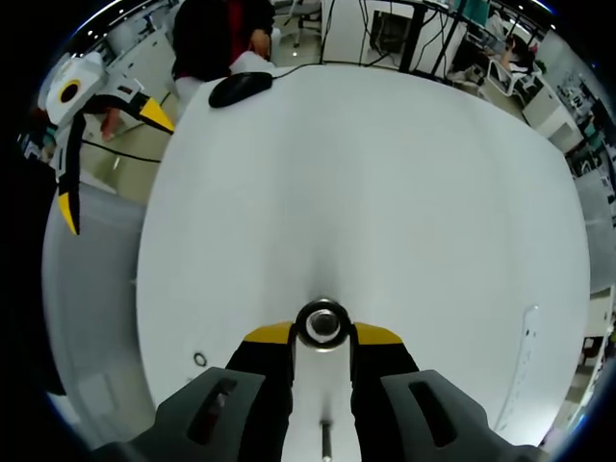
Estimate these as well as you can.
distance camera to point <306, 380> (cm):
16.7
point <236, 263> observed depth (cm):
19.7
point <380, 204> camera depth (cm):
20.6
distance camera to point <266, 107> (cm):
24.7
